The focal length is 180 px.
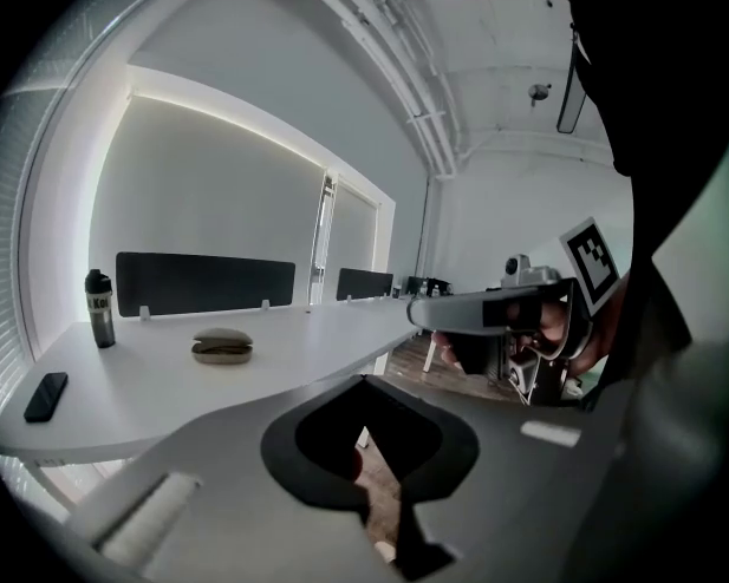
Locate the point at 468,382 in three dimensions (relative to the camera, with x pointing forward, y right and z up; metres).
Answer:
(1.735, 1.183, -1.049)

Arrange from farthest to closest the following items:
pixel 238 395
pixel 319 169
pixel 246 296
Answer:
pixel 319 169 > pixel 246 296 > pixel 238 395

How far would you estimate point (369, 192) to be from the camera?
1712mm

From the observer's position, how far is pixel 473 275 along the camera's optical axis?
2.906 m

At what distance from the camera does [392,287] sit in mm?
2062

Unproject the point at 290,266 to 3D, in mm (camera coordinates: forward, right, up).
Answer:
(930, -406, 139)

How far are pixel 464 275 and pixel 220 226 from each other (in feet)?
11.176

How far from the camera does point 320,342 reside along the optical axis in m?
0.631

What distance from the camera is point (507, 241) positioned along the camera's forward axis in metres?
2.566

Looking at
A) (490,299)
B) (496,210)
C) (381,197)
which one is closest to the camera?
(490,299)

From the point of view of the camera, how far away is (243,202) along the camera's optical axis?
82.2 centimetres

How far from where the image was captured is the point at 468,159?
2801mm

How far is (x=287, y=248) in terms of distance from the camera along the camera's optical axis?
1126 millimetres

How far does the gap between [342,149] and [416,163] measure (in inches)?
71.14

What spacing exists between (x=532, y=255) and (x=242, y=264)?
3.816 meters

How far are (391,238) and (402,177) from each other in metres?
0.866

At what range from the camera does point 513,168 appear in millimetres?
2361

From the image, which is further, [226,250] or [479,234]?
[479,234]

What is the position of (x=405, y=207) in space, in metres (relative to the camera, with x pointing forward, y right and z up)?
(2.225, 0.551, 1.134)

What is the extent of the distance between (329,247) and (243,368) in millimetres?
1219

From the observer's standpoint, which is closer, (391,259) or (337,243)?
(337,243)

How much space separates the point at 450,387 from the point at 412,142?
3311 mm

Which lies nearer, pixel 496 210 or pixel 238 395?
pixel 238 395
